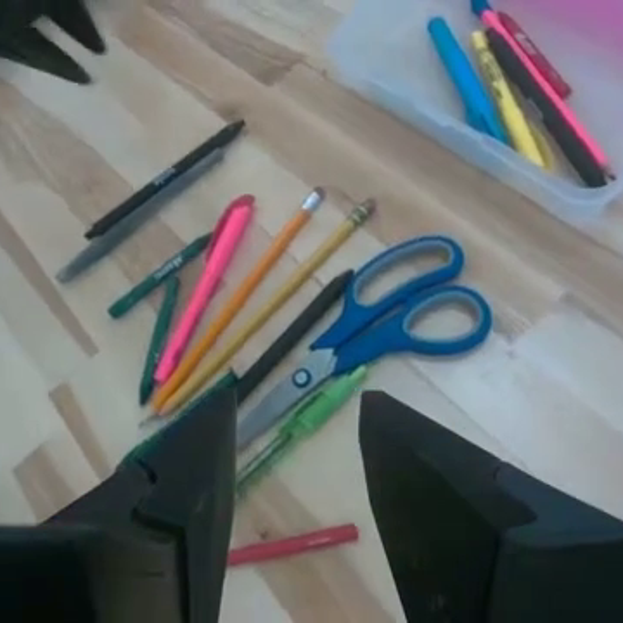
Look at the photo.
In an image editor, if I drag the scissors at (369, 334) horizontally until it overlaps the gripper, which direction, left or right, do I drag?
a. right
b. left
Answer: b
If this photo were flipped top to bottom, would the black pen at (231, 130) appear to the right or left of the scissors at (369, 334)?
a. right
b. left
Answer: b
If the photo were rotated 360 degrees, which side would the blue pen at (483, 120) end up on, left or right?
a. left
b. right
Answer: b
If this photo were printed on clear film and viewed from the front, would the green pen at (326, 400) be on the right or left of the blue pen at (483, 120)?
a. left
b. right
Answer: a
